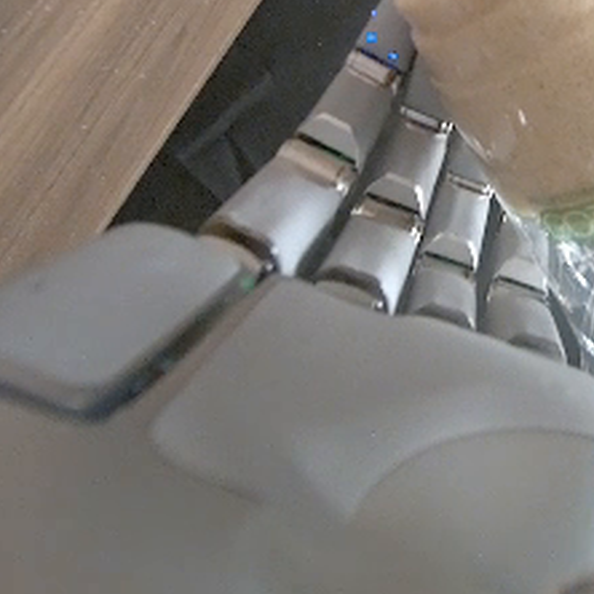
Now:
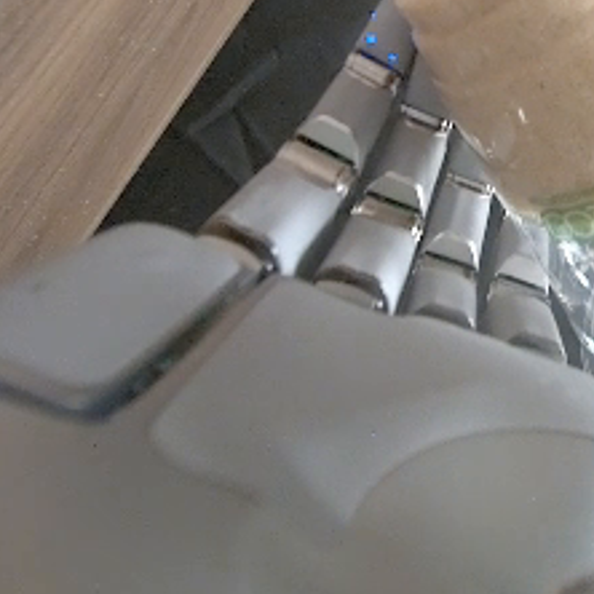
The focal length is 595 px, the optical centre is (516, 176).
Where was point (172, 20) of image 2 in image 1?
[160, 45]
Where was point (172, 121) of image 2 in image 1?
[162, 148]
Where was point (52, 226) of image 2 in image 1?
[35, 261]
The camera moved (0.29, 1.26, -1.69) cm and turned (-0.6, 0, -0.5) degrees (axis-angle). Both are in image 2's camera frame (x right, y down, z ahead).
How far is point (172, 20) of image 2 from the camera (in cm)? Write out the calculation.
Same point in image 1: (160, 45)
Lens distortion: small, but non-square pixels can throw off triangulation
Depth by eye ≈ 37.3 cm
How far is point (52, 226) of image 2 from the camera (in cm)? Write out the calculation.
Same point in image 1: (35, 261)
Lens distortion: small, but non-square pixels can throw off triangulation
Depth by eye ≈ 38.6 cm
